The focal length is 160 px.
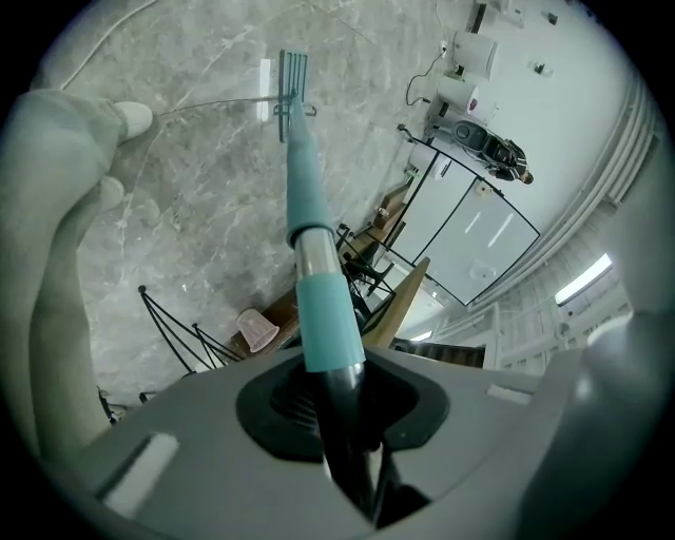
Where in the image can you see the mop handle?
[317,285]

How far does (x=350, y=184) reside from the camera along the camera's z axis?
1.240 meters

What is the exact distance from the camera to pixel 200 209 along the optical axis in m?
0.473

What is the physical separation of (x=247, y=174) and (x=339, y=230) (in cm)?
117.8

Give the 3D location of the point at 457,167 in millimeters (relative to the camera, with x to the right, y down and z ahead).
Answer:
(1961, -1665, 1977)

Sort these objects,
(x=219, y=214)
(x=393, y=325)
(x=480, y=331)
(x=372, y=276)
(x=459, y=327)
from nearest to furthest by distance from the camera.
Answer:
1. (x=393, y=325)
2. (x=219, y=214)
3. (x=372, y=276)
4. (x=480, y=331)
5. (x=459, y=327)

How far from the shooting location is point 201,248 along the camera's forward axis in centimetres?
57.0

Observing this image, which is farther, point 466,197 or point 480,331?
point 480,331

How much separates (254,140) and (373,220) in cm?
231.5

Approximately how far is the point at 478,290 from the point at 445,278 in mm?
454

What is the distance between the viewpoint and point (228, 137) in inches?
15.07

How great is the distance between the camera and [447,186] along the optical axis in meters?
2.224

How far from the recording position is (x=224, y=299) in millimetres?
875

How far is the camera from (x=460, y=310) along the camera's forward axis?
339.2cm

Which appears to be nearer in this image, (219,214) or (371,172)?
(219,214)

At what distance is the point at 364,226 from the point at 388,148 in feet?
3.801

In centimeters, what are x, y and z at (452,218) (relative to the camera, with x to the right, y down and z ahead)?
(128.8, -55.5, 150.5)

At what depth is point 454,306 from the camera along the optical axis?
3543mm
